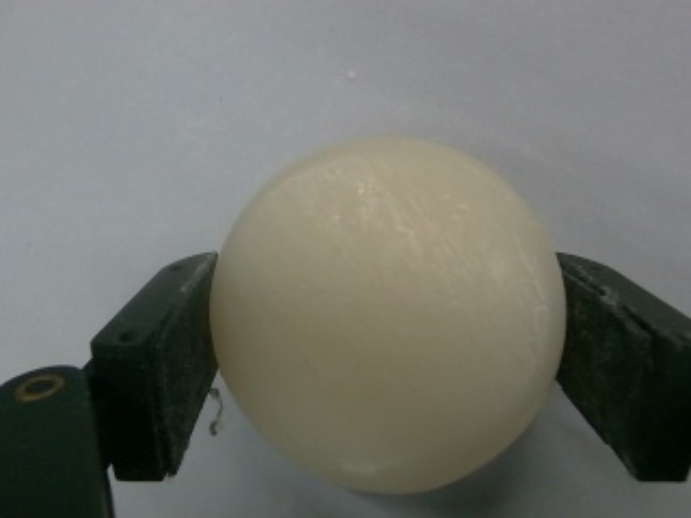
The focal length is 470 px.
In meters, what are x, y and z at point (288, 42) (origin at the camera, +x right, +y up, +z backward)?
(-0.016, 0.060, -0.128)

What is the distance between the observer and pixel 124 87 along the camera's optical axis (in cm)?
13.4

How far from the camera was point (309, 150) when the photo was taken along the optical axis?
0.122 metres

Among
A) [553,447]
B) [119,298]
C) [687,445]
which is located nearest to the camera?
[687,445]

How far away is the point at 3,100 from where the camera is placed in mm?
140

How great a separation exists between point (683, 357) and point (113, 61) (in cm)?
15.3

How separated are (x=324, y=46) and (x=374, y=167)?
65 mm

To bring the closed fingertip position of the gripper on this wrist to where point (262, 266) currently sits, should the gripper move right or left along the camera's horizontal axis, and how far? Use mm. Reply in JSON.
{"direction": "left", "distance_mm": 22}

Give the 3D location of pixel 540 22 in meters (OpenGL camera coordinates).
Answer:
(0.049, 0.060, -0.118)

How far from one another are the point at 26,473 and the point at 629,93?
13.5 cm

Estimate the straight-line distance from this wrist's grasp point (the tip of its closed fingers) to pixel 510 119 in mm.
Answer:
52

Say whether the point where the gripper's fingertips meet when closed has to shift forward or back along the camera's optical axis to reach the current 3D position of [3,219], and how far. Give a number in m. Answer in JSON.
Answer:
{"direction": "forward", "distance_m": 0.021}

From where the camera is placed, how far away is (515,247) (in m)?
0.076

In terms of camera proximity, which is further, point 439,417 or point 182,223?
point 182,223

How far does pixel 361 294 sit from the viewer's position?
7.5cm

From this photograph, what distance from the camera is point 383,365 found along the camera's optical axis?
7.5 centimetres

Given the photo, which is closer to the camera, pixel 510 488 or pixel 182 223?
pixel 510 488

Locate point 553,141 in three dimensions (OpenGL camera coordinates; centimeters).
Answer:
(5.0, 2.8, -11.3)

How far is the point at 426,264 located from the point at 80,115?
11.6cm

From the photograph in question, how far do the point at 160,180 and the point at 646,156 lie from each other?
0.122 metres

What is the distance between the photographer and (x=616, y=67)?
0.372 feet

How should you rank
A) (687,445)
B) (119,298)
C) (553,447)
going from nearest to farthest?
1. (687,445)
2. (553,447)
3. (119,298)

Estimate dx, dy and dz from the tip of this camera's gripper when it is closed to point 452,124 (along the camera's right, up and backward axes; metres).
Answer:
(0.019, 0.040, -0.005)

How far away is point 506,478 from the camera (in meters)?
0.103

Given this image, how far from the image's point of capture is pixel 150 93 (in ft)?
0.434

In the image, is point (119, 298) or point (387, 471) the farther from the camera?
point (119, 298)
